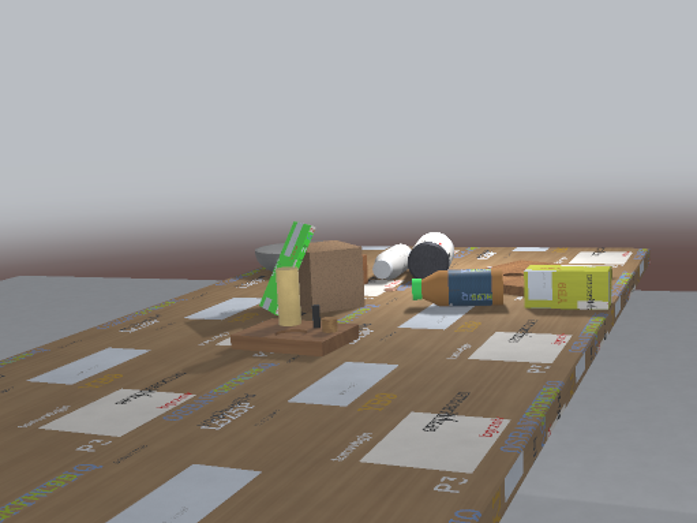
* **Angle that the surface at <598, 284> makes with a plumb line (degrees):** 0 degrees
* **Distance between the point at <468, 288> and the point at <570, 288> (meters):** 0.134 m
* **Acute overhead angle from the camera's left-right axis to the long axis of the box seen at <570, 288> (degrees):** 20 degrees
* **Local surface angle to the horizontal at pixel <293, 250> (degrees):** 64 degrees
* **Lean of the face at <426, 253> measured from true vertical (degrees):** 1 degree
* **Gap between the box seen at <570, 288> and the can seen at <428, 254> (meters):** 0.191 m
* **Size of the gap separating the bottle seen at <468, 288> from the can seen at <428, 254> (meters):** 0.150 m
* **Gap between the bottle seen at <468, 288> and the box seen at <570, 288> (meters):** 0.028 m
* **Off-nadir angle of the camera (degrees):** 81 degrees
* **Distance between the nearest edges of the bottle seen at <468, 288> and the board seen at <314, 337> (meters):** 0.169 m
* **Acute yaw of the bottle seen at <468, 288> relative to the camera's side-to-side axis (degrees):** 6 degrees
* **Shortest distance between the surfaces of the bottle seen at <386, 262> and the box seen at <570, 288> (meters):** 0.260 m
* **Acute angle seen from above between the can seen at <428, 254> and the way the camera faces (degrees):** 11 degrees
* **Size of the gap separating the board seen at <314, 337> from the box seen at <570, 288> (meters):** 0.256 m
